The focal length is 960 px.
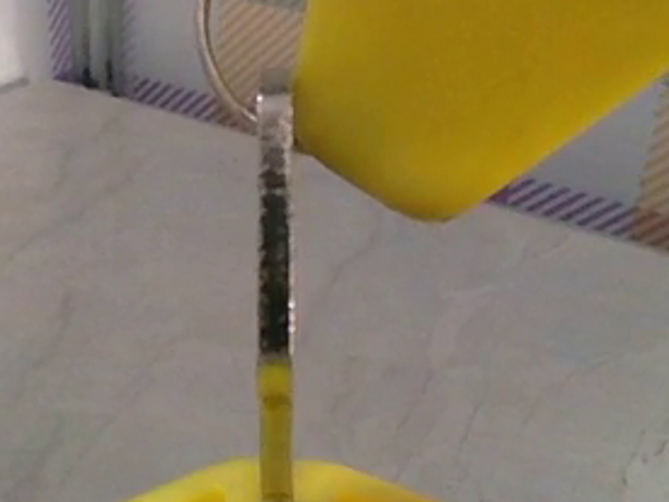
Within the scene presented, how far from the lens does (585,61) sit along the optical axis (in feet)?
0.197

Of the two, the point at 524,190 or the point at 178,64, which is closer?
the point at 524,190

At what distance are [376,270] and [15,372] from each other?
20.4 centimetres

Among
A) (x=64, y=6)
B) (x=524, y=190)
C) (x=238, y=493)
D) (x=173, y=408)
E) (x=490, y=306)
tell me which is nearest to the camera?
(x=238, y=493)

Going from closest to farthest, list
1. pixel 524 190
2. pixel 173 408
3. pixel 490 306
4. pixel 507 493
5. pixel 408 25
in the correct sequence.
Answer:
pixel 408 25, pixel 507 493, pixel 173 408, pixel 490 306, pixel 524 190

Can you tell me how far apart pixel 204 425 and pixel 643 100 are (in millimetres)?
387

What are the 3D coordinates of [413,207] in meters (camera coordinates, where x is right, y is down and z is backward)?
(0.006, -0.003, -0.072)

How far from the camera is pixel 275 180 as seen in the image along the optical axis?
66 mm

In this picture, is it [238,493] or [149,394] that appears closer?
[238,493]

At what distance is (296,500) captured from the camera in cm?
8.2

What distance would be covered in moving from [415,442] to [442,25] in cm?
36.6

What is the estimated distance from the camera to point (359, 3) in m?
0.064

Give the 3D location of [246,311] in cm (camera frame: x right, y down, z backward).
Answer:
(-4.6, 3.0, -49.2)

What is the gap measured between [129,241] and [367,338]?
0.156 metres

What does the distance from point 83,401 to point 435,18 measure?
38.2cm

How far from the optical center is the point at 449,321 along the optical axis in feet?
1.634

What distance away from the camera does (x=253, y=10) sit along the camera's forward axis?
75.5 cm

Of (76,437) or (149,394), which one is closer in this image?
(76,437)

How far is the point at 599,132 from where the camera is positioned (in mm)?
661

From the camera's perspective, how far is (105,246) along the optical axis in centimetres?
53.8

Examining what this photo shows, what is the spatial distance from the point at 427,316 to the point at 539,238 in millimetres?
121

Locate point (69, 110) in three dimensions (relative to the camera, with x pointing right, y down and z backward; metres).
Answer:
(-0.204, -0.108, -0.714)

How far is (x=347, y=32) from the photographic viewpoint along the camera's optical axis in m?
0.065
